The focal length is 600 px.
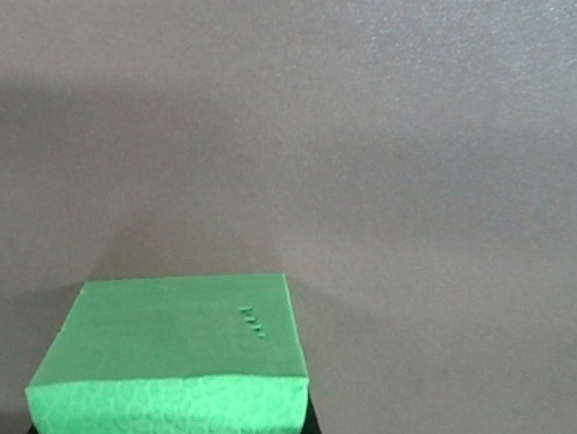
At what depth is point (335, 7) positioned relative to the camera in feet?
0.541

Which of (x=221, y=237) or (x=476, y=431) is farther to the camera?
(x=476, y=431)

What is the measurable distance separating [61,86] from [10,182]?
3.2 centimetres

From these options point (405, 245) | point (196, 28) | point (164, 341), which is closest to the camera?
point (164, 341)

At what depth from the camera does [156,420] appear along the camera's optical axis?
0.120 m

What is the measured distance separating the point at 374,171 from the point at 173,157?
0.058 metres

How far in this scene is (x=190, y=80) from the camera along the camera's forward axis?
166 mm

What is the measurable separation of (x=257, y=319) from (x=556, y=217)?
0.097 m

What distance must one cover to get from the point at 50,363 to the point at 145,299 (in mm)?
38

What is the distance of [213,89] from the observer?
0.167 metres

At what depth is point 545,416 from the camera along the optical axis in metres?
0.202

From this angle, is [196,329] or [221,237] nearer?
[196,329]

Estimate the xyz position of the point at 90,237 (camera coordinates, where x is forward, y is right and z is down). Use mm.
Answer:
(174, -59, 6)

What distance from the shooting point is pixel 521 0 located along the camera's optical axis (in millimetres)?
169

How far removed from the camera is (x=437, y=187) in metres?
0.180

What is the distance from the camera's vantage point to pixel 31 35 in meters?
0.159

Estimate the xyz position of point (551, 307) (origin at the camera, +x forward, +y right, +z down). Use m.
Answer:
(0.193, 0.079, 0.027)
